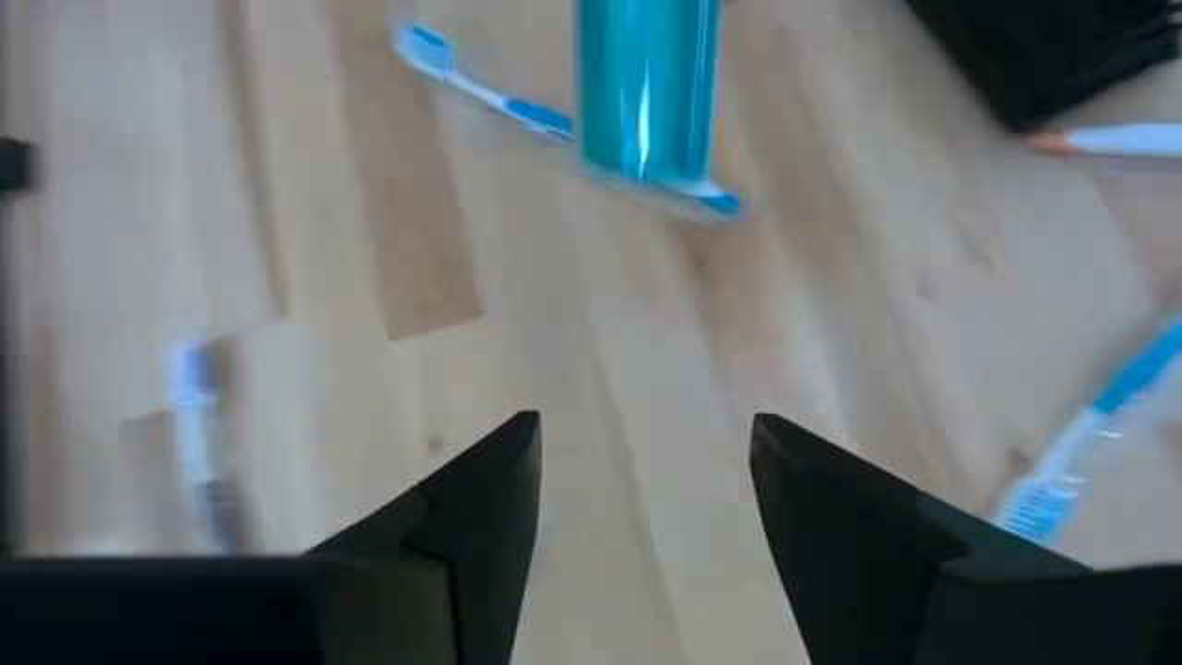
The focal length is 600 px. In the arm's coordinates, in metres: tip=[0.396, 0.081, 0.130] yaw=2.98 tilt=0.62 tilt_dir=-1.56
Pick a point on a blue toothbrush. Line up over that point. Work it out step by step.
Blue toothbrush: pixel (420, 45)
Spot straight below the gripper: (662, 465)
Gap right in the picture ≈ -0.107 m
Gap up in the picture ≈ 0.192 m
Picture right, in the arm's axes = (cos(yaw), sin(yaw)) = (cos(2.98), sin(2.98)) = (-0.987, 0.161)
Picture up, in the arm's axes = (-sin(yaw), cos(yaw)) = (-0.161, -0.987)
Move = gap right × picture right + gap up × picture up = -0.107 × (-0.987, 0.161) + 0.192 × (-0.161, -0.987) = (0.075, -0.207) m
Target = tip + move = (0.396, 0.081) + (0.075, -0.207) = (0.471, -0.126) m
Length of the move = √(0.075² + (-0.207)²) = 0.220 m
Lined up already (within 0.02 m)? 0.220 ≥ 0.02, so no
